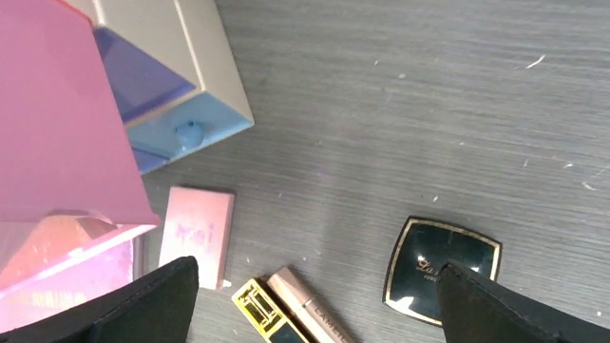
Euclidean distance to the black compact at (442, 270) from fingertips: 0.045 m.
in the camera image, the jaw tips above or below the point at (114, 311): Above.
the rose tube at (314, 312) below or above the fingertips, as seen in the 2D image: Below.
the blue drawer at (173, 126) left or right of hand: Left.
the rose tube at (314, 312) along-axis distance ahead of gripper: 0.051 m.
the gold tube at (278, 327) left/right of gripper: Left.
